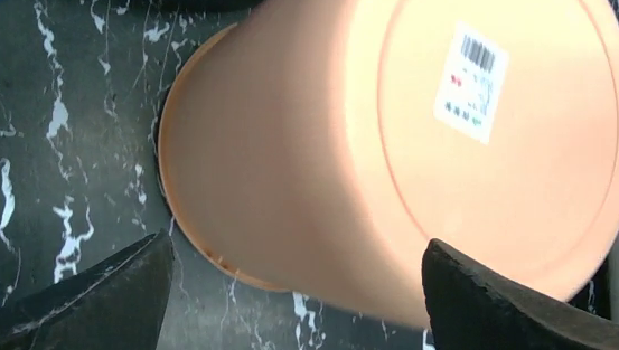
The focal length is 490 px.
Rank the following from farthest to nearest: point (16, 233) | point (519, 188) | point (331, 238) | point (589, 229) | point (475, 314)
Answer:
point (16, 233) → point (589, 229) → point (519, 188) → point (331, 238) → point (475, 314)

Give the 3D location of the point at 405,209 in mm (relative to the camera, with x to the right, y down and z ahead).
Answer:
(37, 14, 188)

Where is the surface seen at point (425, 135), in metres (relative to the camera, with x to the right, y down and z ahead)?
(0.046, -0.015, 0.194)

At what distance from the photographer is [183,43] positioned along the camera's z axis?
0.398m

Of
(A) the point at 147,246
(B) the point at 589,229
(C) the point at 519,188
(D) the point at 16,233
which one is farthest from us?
(D) the point at 16,233

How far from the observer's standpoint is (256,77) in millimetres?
216

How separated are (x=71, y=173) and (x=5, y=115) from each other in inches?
2.34

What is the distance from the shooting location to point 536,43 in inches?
8.87

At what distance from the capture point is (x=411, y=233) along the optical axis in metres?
0.188

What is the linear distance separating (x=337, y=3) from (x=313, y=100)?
0.121 ft

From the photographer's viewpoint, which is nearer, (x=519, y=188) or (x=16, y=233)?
(x=519, y=188)

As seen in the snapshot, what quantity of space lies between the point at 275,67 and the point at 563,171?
0.144 meters

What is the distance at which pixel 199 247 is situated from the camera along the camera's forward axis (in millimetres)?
386

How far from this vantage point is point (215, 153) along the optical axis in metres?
0.267

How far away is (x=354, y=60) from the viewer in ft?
0.587

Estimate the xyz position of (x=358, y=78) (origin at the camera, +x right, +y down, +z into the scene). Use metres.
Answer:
(0.018, -0.035, 0.180)

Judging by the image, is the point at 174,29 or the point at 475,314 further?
the point at 174,29

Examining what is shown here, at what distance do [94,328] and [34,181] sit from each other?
0.297 m

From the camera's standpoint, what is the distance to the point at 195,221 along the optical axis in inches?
13.80

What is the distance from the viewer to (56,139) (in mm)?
353

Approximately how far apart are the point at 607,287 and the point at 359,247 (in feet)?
1.896

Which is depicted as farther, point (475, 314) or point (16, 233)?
point (16, 233)
